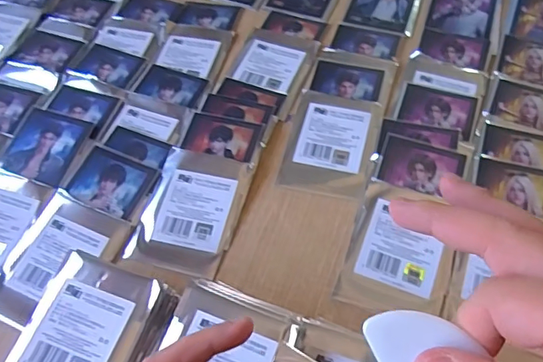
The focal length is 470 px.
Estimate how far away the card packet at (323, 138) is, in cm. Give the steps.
Opposite edges: (342, 98), (319, 192)
Real size ≈ 8.9 cm
Size in pixels = √((342 − 319)² + (192 − 98)²) = 97 px
Depth = focal length × real size ÷ size in pixels = 470 × 8.9 ÷ 97 = 43.1 cm
